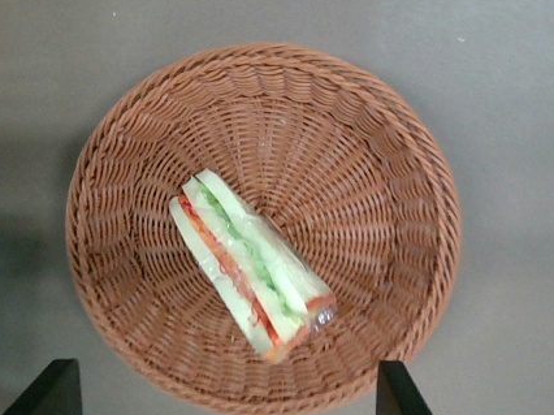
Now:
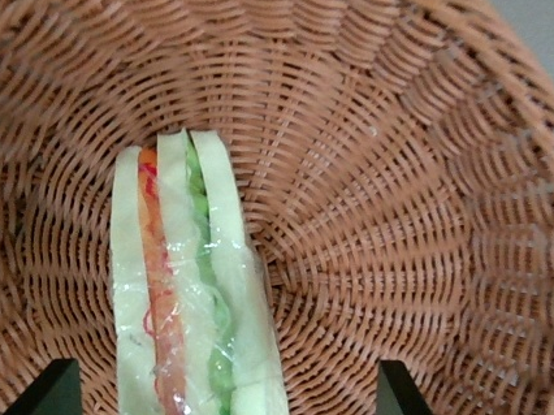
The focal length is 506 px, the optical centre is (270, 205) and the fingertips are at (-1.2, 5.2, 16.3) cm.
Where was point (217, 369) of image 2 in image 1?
[258, 270]
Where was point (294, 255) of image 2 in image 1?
[289, 206]
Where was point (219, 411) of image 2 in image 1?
[267, 285]
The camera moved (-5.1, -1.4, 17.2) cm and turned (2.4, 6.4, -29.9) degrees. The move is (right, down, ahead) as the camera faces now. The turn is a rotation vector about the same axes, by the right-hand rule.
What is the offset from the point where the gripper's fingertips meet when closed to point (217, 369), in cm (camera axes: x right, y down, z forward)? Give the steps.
Same point in image 1: (258, 270)
Lens distortion: small
Without the rotation = (258, 270) rotated by (-2.4, -6.4, 29.9) degrees = (166, 262)
Parallax in y = 262 - 369 = -107 px
Pixels from centre = 262 - 205 = 57 px
Depth = (focal length × move down - pixels from centre × move ahead) / parallax = (506 × (-1.4) - 57 × 17.2) / (-107) = (-708.4 - 980.4) / (-107) = -1688.8 / (-107) = 15.8 cm
Right of the camera = (x - centre x) × depth / focal length = (217 - 270) × 15.8 / 506 = -1.7 cm
Down from the camera = (y - centre y) × depth / focal length = (369 - 205) × 15.8 / 506 = 5.1 cm
From the fingertips = (right, down, depth) - fingertips = (-1.7, 5.1, 15.8) - (-1.2, 5.2, 16.3) = (-0.5, -0.1, -0.5) cm
If I closed now, would that point be between the fingertips? yes
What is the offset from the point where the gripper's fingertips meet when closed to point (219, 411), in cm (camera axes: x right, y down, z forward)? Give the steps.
Same point in image 1: (267, 285)
Lens distortion: small
Without the rotation = (267, 285) rotated by (-2.4, -6.4, 29.9) degrees = (167, 280)
Parallax in y = 280 - 411 = -131 px
Pixels from centre = 280 - 205 = 75 px
Depth = (focal length × move down - pixels from centre × move ahead) / parallax = (506 × (-1.4) - 75 × 17.2) / (-131) = (-708.4 - 1290) / (-131) = -1998.4 / (-131) = 15.3 cm
Right of the camera = (x - centre x) × depth / focal length = (219 - 270) × 15.3 / 506 = -1.5 cm
Down from the camera = (y - centre y) × depth / focal length = (411 - 205) × 15.3 / 506 = 6.2 cm
From the fingertips = (right, down, depth) - fingertips = (-1.5, 6.2, 15.3) - (-1.2, 5.2, 16.3) = (-0.3, 1.0, -1.0) cm
If I closed now, would that point be between the fingertips? yes
